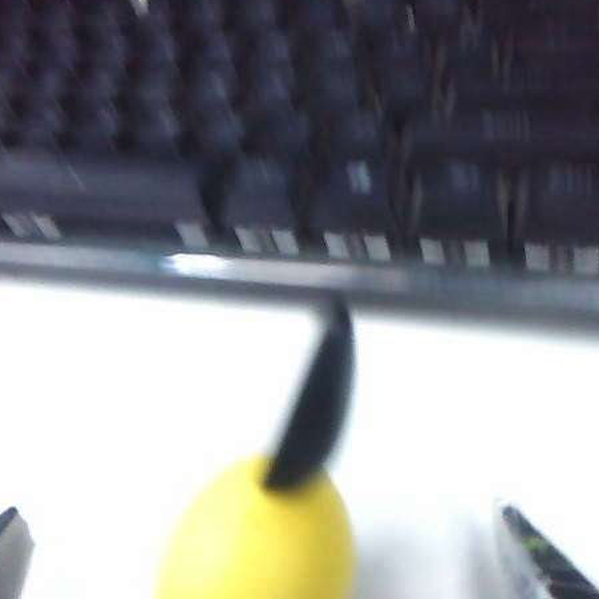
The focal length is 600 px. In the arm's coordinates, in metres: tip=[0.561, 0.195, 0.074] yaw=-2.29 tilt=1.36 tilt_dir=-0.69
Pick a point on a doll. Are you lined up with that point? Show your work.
Doll: at (259, 533)
Spot straight below the gripper: (260, 513)
Gap right in the picture ≈ 0.003 m
Gap up in the picture ≈ -0.009 m
Picture right, in the arm's axes = (cos(yaw), sin(yaw)) = (cos(-2.29), sin(-2.29)) = (-0.659, -0.752)
Picture up, in the arm's axes = (-sin(yaw), cos(yaw)) = (0.752, -0.659)
Move = gap right * picture right + gap up * picture up = 0.003 * (-0.659, -0.752) + (-0.009) * (0.752, -0.659) = (-0.009, 0.004) m
Target = tip + move = (0.561, 0.195) + (-0.009, 0.004) = (0.552, 0.199) m
Distance to move = sqrt((-0.009)^2 + 0.004^2) = 0.010 m
Lined up (within 0.02 m)? 0.010 < 0.02, so yes
